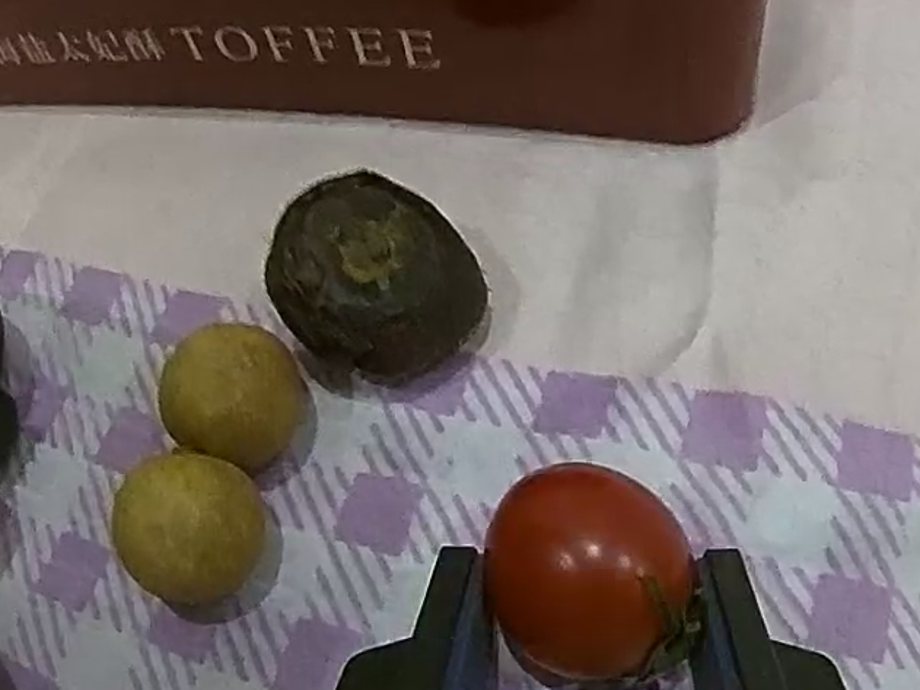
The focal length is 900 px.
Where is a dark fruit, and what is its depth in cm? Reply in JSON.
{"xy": [376, 286], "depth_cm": 14.0}
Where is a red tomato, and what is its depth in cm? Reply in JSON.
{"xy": [588, 563], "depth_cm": 10.8}
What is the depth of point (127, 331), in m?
0.161
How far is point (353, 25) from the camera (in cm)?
16.3
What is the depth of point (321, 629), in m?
0.132
